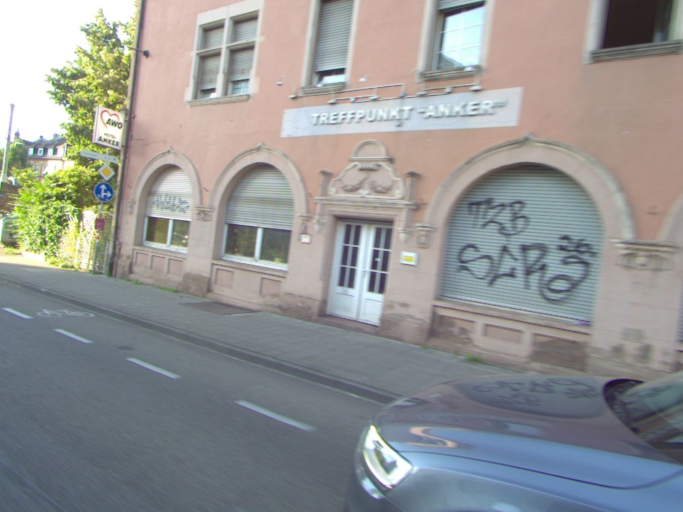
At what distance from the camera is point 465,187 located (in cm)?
766

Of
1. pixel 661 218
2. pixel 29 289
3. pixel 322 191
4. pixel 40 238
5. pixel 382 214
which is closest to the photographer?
pixel 661 218

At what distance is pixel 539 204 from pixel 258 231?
21.6ft

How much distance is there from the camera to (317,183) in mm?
9471

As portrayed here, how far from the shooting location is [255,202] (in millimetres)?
10809

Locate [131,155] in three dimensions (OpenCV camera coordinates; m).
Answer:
(-6.64, -3.05, 13.54)

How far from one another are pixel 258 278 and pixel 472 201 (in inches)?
211

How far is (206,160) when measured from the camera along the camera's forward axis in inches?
456

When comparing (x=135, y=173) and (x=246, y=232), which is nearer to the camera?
(x=246, y=232)

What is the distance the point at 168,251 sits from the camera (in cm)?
1271

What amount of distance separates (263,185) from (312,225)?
2.10 m

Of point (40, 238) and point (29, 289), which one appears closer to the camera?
point (29, 289)

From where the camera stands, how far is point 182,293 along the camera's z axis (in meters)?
11.7

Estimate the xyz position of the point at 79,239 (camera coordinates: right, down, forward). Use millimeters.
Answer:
(-9294, -575, 15111)

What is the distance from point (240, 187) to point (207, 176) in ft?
3.53

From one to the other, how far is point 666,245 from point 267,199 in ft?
26.6

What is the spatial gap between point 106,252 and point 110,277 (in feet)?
3.77

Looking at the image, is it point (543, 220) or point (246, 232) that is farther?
point (246, 232)

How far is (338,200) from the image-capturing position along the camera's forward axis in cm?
904

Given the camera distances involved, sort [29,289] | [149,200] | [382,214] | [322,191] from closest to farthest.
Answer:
[382,214]
[322,191]
[29,289]
[149,200]

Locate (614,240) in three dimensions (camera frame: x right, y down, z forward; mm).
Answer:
(4152, -221, 6351)

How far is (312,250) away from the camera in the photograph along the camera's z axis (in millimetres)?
9456

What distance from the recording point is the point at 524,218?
7328 mm
